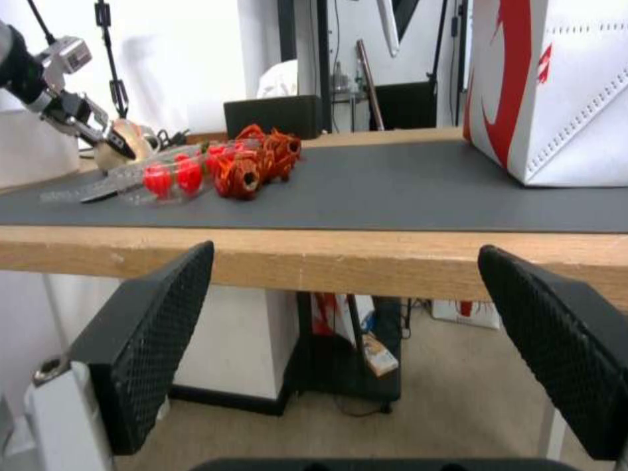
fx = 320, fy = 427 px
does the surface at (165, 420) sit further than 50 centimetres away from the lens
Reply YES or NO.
YES.
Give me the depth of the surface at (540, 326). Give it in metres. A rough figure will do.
0.09 metres.
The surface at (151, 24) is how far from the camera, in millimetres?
939 millimetres.
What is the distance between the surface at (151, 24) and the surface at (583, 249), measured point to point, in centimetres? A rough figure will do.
109 centimetres.
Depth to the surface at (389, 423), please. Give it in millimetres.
1129 millimetres.
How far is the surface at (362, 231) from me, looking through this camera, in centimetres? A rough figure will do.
22 centimetres.
